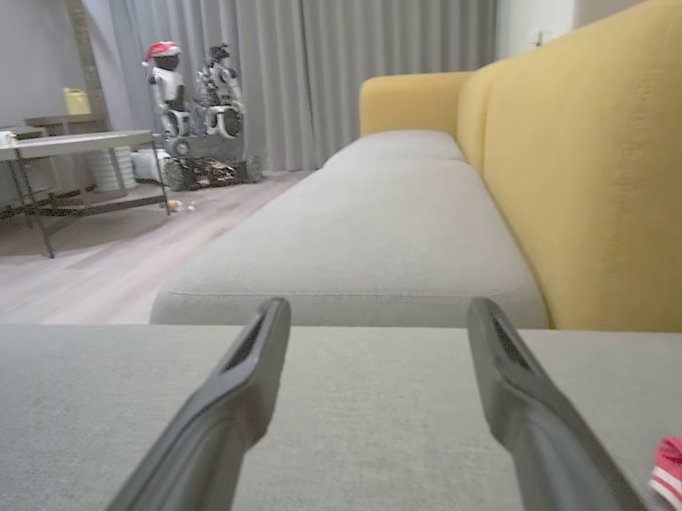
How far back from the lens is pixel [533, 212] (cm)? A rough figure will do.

71 centimeters.

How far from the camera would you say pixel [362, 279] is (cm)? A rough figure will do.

61 centimeters.

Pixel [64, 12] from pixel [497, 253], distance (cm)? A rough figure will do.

371 centimeters.

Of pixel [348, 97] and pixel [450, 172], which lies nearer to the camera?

Pixel [450, 172].

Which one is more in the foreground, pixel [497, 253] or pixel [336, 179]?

Pixel [497, 253].

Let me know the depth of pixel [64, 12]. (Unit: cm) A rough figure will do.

323 centimeters.

